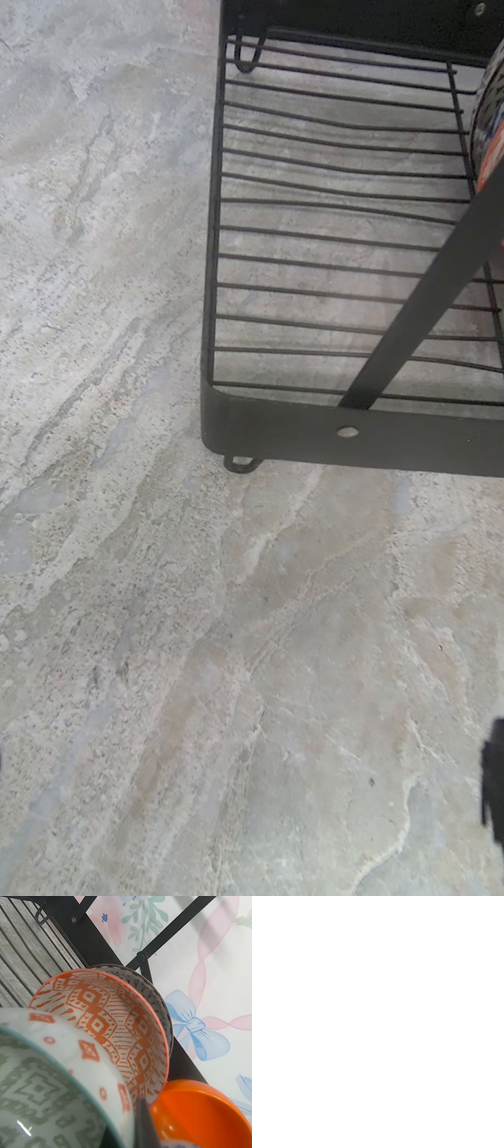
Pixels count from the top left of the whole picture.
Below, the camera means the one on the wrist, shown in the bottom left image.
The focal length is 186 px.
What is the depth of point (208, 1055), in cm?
35.3
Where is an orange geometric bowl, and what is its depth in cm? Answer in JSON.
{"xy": [108, 1021], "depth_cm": 17.8}
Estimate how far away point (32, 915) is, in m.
0.27
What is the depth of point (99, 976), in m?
0.14
